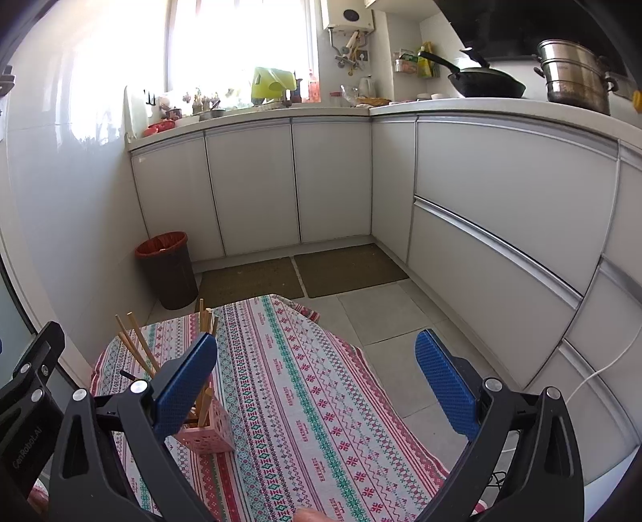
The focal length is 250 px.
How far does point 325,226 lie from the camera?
131.0cm

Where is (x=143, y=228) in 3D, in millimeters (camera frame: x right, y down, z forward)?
(-875, -187, 1012)

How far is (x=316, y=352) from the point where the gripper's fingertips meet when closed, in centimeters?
37.0

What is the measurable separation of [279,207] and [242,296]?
1.536 ft

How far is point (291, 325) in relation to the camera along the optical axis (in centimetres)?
54.4

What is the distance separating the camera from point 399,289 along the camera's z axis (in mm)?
1070

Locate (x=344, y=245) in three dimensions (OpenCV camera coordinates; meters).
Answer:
(0.157, -0.114, 1.411)

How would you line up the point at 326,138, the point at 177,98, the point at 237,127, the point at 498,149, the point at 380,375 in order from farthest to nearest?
the point at 177,98, the point at 326,138, the point at 237,127, the point at 380,375, the point at 498,149

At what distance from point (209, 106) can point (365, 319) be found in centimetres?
163.7

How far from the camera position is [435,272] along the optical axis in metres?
0.86

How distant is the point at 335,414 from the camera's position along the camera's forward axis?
1.139 ft

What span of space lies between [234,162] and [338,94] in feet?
3.10

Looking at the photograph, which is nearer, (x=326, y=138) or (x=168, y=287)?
(x=168, y=287)

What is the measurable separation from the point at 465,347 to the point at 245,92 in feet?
6.23

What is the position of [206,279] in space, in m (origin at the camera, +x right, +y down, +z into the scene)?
(-0.584, 0.075, 1.211)

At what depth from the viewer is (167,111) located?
119.3 cm

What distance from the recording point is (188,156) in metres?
0.96

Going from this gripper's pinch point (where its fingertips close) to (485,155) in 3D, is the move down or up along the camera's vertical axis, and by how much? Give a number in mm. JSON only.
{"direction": "up", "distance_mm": 335}

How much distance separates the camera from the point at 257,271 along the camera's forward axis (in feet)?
4.14

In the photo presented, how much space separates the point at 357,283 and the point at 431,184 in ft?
1.83

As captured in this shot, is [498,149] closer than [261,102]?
Yes

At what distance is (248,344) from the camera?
491mm

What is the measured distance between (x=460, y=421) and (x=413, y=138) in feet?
3.17

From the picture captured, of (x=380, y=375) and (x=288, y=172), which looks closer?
(x=380, y=375)

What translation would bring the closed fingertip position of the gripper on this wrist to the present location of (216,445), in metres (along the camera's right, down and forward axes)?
(-0.147, 0.224, 0.137)

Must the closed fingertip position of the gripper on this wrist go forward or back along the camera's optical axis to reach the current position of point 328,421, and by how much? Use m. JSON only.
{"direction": "forward", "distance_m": 0.207}

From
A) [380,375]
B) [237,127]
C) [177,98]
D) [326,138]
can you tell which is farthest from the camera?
[177,98]
